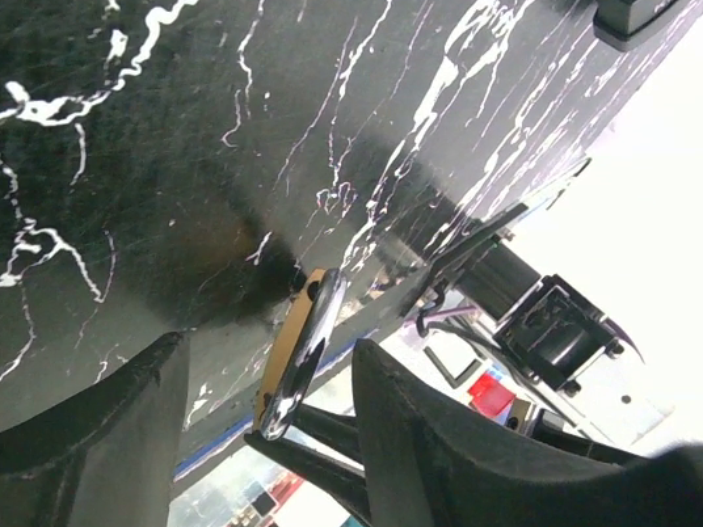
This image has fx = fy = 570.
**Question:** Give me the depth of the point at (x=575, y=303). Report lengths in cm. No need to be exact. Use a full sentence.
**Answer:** The point at (x=575, y=303) appears at a camera distance of 50 centimeters.

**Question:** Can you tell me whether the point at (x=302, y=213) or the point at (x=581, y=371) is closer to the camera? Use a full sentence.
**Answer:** For the point at (x=302, y=213) versus the point at (x=581, y=371), closer to the camera is the point at (x=302, y=213).

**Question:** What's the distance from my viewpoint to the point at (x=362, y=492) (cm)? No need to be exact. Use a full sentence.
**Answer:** Measured from the camera, the point at (x=362, y=492) is 17 centimeters away.

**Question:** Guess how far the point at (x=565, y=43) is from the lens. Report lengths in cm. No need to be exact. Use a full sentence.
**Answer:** Along the camera's viewing axis, the point at (x=565, y=43) is 29 centimeters out.

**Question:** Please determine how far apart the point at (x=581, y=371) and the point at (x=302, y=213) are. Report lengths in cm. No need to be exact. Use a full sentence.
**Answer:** From the point at (x=581, y=371) to the point at (x=302, y=213) it is 37 centimeters.

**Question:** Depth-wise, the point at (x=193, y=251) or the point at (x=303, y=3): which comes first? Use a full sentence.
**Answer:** Of the point at (x=193, y=251) and the point at (x=303, y=3), the one in front from the camera's view is the point at (x=303, y=3).

